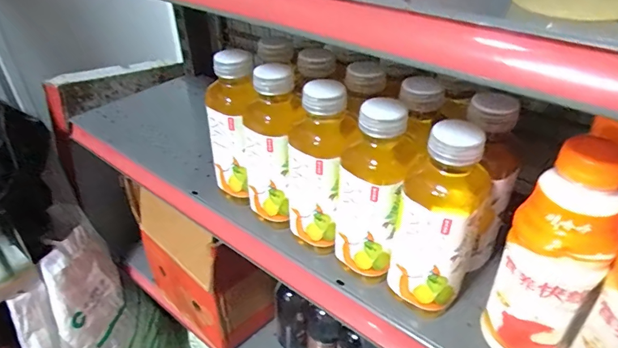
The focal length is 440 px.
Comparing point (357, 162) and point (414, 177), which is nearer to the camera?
point (414, 177)

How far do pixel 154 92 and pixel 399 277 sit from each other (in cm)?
64.4

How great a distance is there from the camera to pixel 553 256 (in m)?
0.302

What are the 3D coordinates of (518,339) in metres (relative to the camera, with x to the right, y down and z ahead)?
(0.170, 0.134, 0.352)

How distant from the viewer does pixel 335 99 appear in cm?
39.3

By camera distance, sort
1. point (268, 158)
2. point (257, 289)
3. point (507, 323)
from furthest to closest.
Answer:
point (257, 289)
point (268, 158)
point (507, 323)

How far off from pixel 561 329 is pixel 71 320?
785mm

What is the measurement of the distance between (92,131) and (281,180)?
0.505m

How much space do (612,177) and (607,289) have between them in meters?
0.080

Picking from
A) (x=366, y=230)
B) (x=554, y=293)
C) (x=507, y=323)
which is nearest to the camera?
(x=554, y=293)

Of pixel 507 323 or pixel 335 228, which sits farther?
pixel 335 228

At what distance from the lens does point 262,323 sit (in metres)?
0.741

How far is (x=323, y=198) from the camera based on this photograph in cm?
43.7

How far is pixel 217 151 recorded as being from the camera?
0.524 meters

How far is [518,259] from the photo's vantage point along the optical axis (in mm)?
330

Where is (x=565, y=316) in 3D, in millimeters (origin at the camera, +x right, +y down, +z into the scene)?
(191, 106, 325)

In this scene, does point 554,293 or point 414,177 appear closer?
point 554,293

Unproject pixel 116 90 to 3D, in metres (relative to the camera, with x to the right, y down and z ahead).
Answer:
(-0.404, -0.174, 0.913)

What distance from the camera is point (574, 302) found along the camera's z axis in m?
0.316

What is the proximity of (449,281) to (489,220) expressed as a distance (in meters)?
0.071

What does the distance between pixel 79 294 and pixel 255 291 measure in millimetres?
353

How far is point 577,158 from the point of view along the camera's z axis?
0.290 metres

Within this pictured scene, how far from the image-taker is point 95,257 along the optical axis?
0.829m
